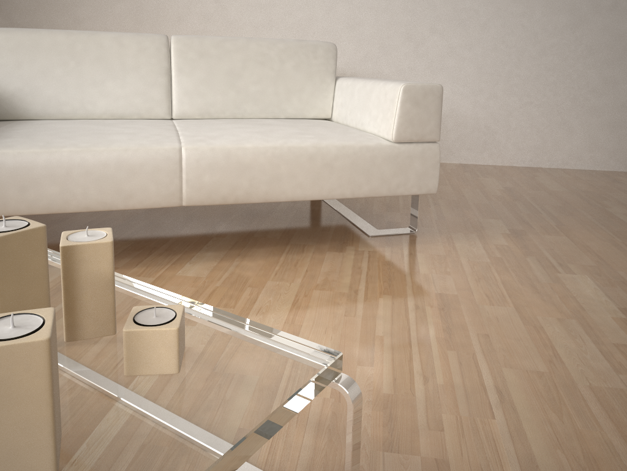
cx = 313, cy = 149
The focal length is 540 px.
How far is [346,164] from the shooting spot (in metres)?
1.77

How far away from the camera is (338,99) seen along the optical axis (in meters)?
2.33

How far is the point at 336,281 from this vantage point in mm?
1586

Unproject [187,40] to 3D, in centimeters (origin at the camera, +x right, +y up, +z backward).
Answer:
(-52, 45, -222)

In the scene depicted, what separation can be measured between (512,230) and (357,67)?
179 centimetres

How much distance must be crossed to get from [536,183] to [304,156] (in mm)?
1846

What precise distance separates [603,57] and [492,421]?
3048mm

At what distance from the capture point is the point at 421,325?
4.35ft

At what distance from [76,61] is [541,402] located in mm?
1894

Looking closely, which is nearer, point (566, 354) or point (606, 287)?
point (566, 354)

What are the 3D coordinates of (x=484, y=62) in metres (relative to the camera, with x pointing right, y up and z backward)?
(1.11, 0.56, -3.50)

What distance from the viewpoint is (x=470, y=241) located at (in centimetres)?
198

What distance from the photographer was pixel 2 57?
200cm

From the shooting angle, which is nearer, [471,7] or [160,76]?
[160,76]

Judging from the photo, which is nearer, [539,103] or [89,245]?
[89,245]

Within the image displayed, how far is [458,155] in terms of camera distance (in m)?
3.61

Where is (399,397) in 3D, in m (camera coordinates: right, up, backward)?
(0.17, -0.48, -1.03)

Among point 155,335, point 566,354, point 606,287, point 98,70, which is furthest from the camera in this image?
point 98,70

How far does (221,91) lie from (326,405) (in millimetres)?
1474

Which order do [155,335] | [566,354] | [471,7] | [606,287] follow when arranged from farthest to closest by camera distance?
[471,7], [606,287], [566,354], [155,335]

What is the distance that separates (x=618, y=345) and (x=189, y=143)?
1.26 meters

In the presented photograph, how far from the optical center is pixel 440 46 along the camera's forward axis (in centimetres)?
352

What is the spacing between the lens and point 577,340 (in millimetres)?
1272
